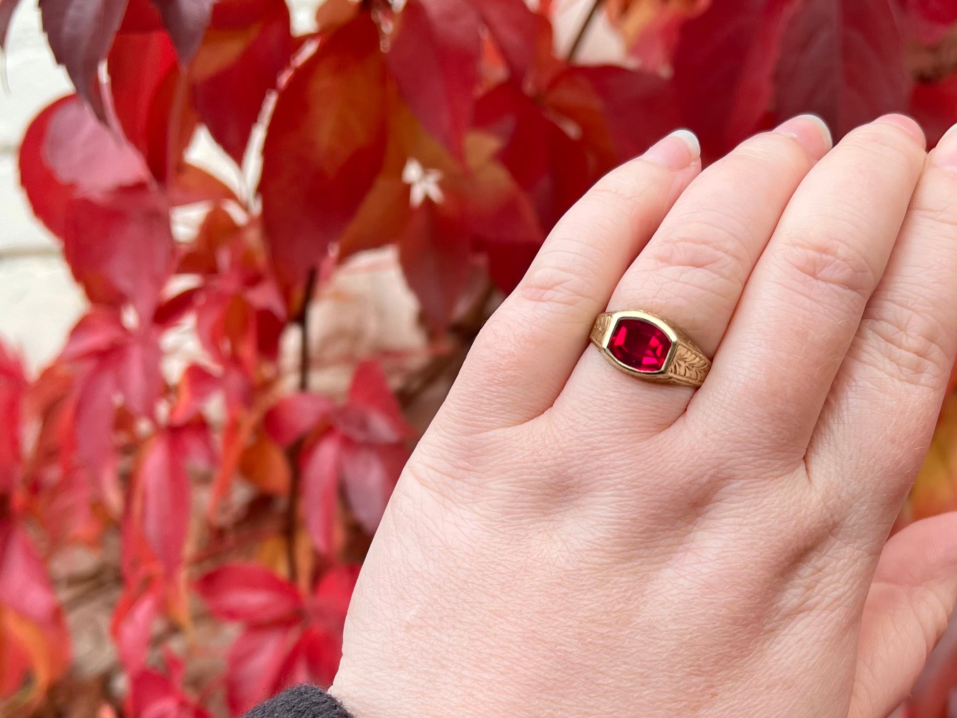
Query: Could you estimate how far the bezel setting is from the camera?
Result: 21.9 centimeters
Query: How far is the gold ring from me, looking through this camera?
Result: 22.1 centimeters
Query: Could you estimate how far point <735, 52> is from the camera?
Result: 24.8 centimeters
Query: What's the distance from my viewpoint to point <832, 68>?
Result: 24.1 centimeters
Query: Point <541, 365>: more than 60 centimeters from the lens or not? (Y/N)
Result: N
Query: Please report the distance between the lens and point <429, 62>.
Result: 24.9 centimeters
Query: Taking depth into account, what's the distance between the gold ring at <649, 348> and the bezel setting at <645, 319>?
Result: 0.5 centimeters
